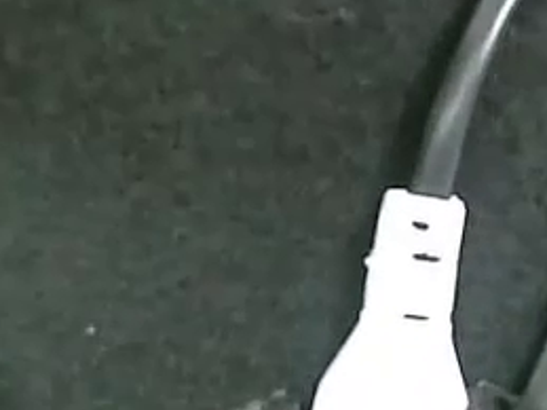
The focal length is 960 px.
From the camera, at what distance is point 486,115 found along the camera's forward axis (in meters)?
0.12

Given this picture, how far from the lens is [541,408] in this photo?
12.5 centimetres

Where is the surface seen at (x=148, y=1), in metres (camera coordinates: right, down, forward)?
(-0.014, -0.023, 0.116)

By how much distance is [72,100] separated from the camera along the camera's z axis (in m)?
0.12

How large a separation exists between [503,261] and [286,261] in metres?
0.03

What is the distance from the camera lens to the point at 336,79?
0.12m

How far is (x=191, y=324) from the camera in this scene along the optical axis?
12.0cm

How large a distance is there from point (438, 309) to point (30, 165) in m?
0.05

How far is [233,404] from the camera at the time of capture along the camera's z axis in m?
0.12

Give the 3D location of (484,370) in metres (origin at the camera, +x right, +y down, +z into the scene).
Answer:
(0.028, 0.022, 0.124)

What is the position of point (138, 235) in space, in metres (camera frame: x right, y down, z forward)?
(-0.016, 0.004, 0.118)

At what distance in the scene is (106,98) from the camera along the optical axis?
117 mm

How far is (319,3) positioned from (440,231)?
0.03m

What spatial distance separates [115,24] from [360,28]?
0.03 meters

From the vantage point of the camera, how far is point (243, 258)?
0.12 metres

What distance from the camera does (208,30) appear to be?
117 millimetres

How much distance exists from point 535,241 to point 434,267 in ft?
0.05
